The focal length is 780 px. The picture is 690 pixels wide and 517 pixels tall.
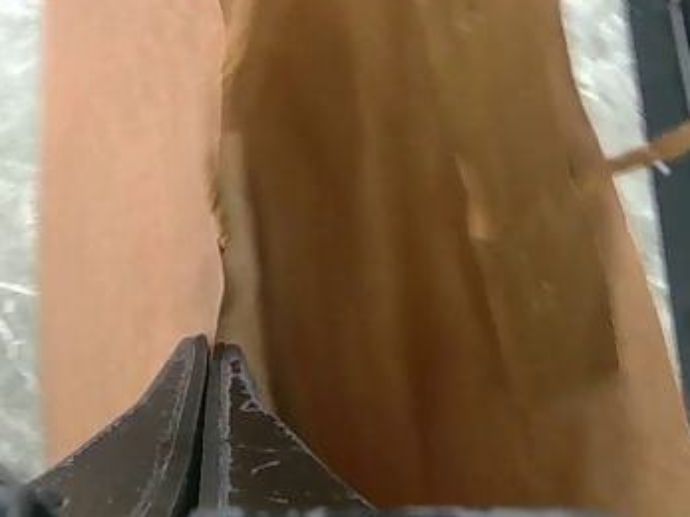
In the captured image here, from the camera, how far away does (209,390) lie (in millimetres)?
115

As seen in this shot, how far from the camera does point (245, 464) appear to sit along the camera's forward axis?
0.087 meters

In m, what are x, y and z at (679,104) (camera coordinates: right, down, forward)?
(0.192, -0.089, 0.478)

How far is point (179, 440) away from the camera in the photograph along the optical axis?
9.3 centimetres

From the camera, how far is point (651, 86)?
482 millimetres

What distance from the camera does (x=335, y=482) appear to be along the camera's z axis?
8.4 cm

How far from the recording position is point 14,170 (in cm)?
49.7

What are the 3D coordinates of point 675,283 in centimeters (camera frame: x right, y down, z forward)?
(17.9, 1.4, 45.0)

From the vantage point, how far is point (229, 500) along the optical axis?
0.076 meters

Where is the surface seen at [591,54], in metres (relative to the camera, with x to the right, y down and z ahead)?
(0.147, -0.123, 0.490)

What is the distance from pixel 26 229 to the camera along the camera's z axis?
1.590ft

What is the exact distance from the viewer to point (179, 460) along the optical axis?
8.8 centimetres
